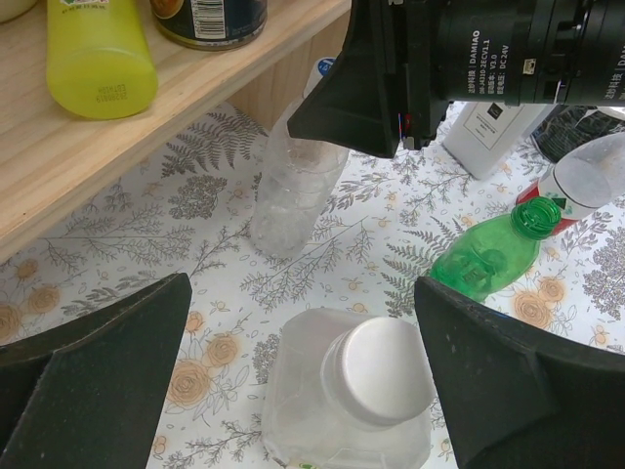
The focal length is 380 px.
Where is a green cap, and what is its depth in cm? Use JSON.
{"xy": [534, 217], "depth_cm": 28.4}
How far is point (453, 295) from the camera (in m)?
0.120
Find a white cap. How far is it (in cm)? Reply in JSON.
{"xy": [376, 370], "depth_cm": 14.3}
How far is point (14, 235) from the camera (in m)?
0.169
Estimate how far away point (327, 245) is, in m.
0.425
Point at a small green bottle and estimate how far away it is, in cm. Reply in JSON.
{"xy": [495, 251], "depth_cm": 31.0}
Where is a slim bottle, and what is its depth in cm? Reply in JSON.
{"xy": [103, 77], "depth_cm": 17.9}
